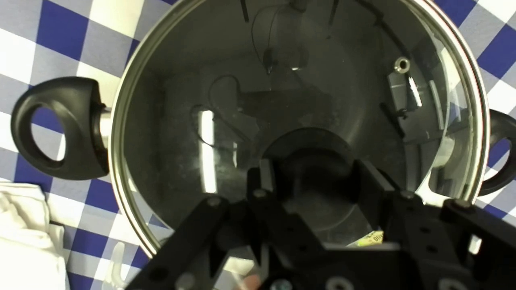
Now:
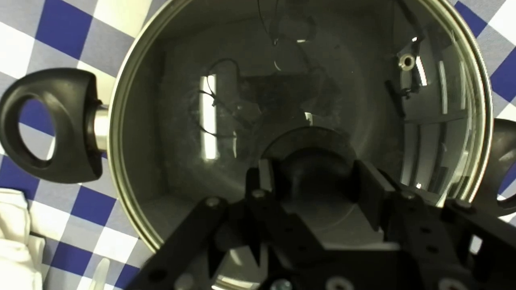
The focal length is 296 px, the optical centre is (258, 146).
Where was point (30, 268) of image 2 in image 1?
[53, 253]
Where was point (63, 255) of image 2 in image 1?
[82, 240]
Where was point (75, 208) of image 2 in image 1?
[89, 198]
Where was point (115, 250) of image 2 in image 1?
[128, 234]
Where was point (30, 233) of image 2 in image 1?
[50, 222]
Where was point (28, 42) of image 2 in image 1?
[30, 46]
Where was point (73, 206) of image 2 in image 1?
[86, 197]
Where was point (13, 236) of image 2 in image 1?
[35, 226]
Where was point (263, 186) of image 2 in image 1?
on the gripper
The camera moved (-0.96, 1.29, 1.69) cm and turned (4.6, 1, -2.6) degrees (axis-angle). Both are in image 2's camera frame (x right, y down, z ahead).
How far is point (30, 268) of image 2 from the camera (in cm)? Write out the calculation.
Same point in image 1: (53, 253)
Lens distortion: small
Corrected for the turn = (53, 253) rotated by (-4.6, -1, 2.6) degrees = (33, 272)
Parallax in y = 272 − 268 = 4 px, too small to triangulate
Depth by eye ≈ 32.9 cm
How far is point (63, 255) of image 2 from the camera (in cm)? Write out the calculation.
Same point in image 1: (82, 240)
Lens distortion: small
Corrected for the turn = (82, 240) rotated by (-4.6, -1, 2.6) degrees = (65, 259)
Parallax in y = 259 − 255 = 4 px, too small to triangulate
Depth by eye ≈ 37.1 cm
